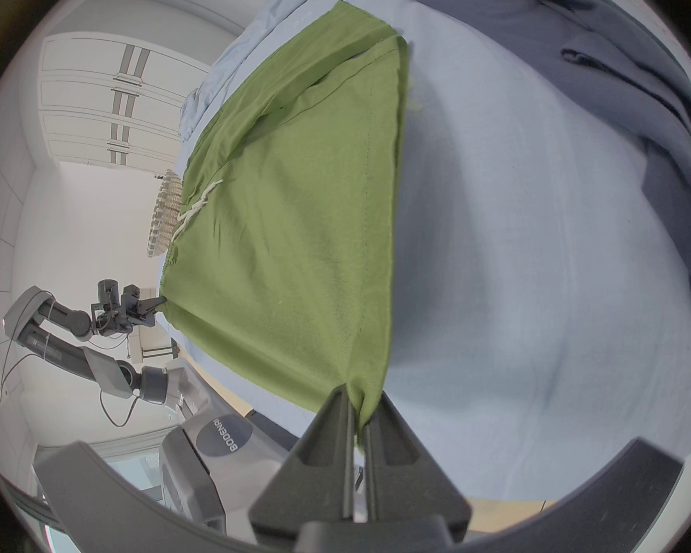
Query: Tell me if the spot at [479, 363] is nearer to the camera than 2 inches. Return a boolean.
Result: False
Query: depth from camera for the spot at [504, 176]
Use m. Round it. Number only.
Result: 0.07
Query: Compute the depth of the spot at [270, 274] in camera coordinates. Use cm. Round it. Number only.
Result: 15
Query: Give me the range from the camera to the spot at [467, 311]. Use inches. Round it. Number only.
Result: 3
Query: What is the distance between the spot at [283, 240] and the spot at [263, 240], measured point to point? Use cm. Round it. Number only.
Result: 3
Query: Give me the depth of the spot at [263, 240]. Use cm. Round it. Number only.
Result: 16
